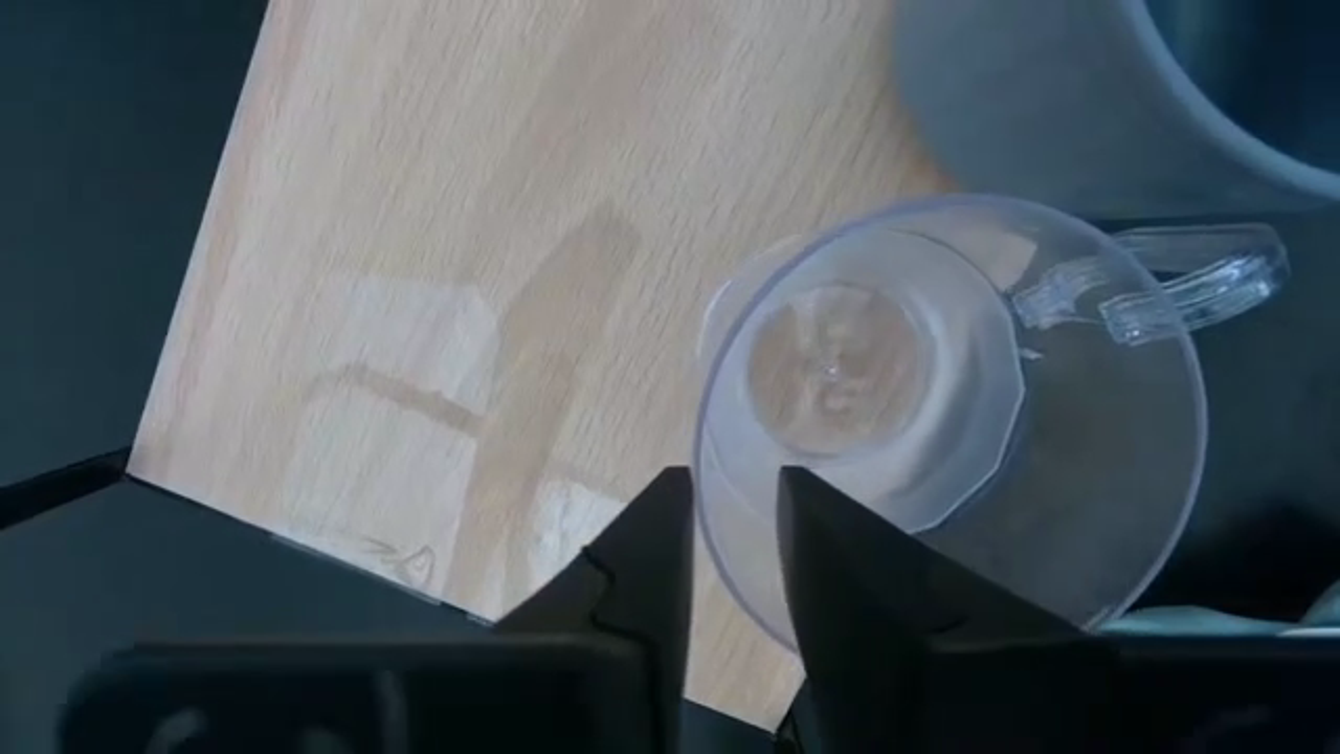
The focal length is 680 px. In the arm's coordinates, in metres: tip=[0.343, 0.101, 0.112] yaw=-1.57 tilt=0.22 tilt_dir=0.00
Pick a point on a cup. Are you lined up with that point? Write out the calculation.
Cup: at (947, 348)
Spot straight below the gripper: (719, 435)
Error right in the image ≈ 0.049 m
Error up in the image ≈ 0.021 m
Image right, in the arm's axes = (cos(yaw), sin(yaw)) = (cos(-1.57), sin(-1.57)) = (0.001, -1.000)
Image up, in the arm's axes = (-sin(yaw), cos(yaw)) = (1.000, 0.001)
Move = error right × image right + error up × image up = 0.049 × (0.001, -1.000) + 0.021 × (1.000, 0.001) = (0.021, -0.049) m
Target = tip + move = (0.343, 0.101) + (0.021, -0.049) = (0.364, 0.052) m
Distance to move = √(0.021² + (-0.049)²) = 0.053 m
Lined up (within 0.02 m)? 0.053 ≥ 0.02, so no
